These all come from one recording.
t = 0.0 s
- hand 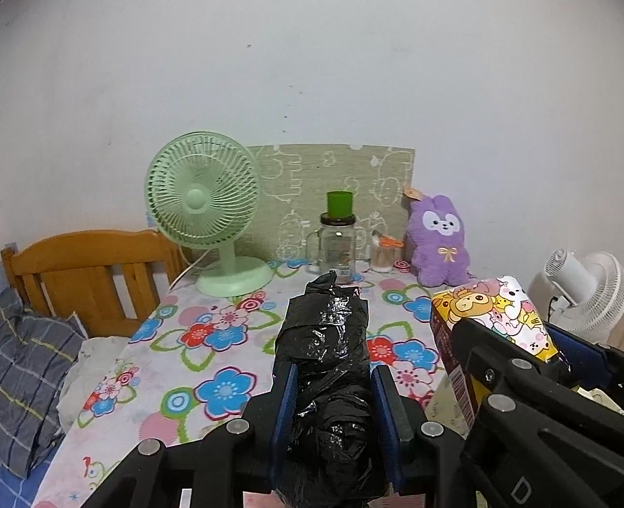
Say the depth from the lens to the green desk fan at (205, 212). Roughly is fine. That's 479 mm.
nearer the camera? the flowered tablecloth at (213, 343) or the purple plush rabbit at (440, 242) The flowered tablecloth, I think.
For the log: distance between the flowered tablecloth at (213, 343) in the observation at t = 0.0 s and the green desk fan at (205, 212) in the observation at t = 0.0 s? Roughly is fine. Close to 216 mm.
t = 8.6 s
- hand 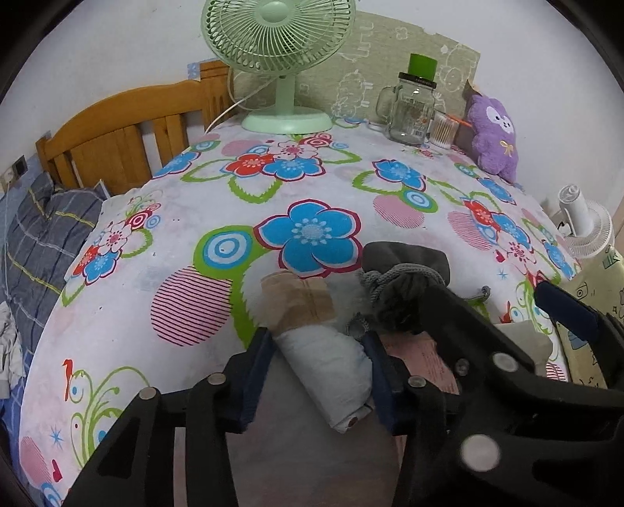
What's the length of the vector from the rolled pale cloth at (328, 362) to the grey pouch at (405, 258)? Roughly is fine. Approximately 71 mm.
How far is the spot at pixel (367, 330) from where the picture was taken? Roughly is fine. I'd estimate 130 mm.
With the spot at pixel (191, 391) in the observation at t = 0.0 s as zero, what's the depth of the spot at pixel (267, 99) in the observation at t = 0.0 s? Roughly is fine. Looks like 274 mm.
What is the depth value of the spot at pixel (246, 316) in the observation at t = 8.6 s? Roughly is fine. 136 mm from the camera.
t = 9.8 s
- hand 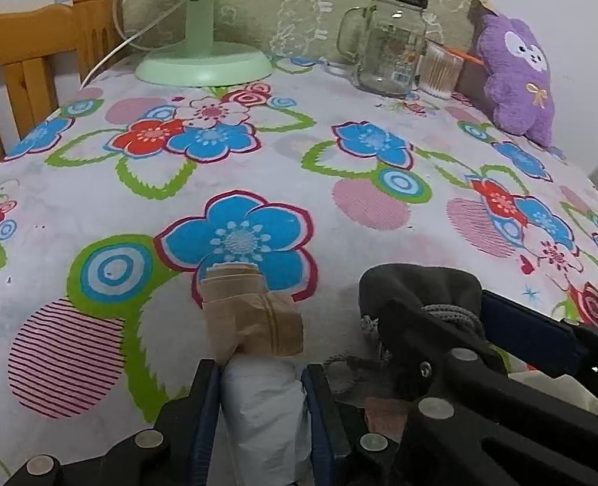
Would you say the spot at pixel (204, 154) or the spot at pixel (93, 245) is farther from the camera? Farther: the spot at pixel (204, 154)
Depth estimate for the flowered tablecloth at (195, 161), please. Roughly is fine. Somewhere near 245 mm.
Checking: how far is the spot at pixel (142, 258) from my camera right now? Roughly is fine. I'd estimate 172 mm.
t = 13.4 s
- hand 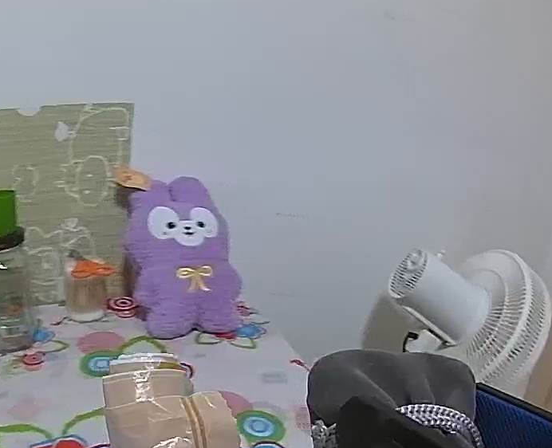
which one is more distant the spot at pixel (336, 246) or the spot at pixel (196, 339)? It's the spot at pixel (336, 246).
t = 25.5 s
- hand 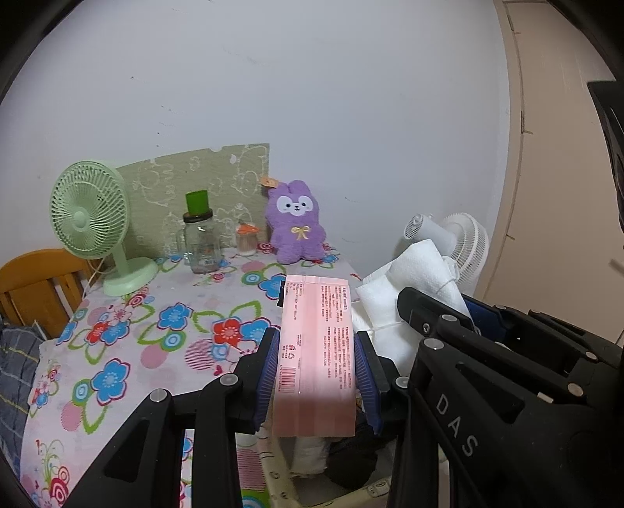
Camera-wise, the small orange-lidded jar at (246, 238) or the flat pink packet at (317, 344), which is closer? It's the flat pink packet.
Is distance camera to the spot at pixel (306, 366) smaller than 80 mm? no
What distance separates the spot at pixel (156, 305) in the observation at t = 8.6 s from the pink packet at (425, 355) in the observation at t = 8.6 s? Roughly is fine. Looks like 169 mm.
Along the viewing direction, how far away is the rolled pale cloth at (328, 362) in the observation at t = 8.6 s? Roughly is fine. 101 mm.
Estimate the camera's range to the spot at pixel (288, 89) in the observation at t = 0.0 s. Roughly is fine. Approximately 608 mm.
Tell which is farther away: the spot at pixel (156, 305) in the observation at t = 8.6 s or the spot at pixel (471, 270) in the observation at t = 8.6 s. I'd go with the spot at pixel (471, 270) in the observation at t = 8.6 s.
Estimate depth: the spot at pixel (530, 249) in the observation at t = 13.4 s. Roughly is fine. Maybe 1078 mm.
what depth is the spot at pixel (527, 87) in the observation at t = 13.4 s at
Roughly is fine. That's 949 mm.
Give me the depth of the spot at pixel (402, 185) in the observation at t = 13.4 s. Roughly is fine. Its depth is about 872 mm.
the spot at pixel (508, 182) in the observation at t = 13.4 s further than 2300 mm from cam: no
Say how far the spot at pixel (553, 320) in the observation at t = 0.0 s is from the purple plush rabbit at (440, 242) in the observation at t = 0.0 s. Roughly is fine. About 449 mm, straight-line.
